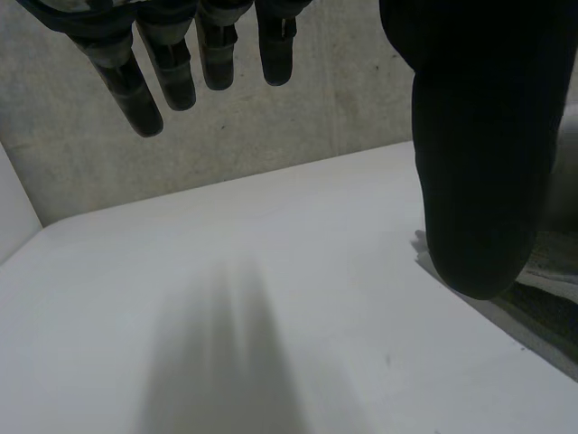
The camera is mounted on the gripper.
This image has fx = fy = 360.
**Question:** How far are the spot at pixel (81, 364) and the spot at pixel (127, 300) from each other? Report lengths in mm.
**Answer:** 87mm

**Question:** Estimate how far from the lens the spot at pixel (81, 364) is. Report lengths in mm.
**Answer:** 299mm

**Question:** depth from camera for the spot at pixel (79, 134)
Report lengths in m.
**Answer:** 0.603m

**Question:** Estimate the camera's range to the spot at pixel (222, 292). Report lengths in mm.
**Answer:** 373mm

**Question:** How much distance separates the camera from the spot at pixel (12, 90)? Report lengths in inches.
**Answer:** 22.0in

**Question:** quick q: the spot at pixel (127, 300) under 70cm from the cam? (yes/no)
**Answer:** yes

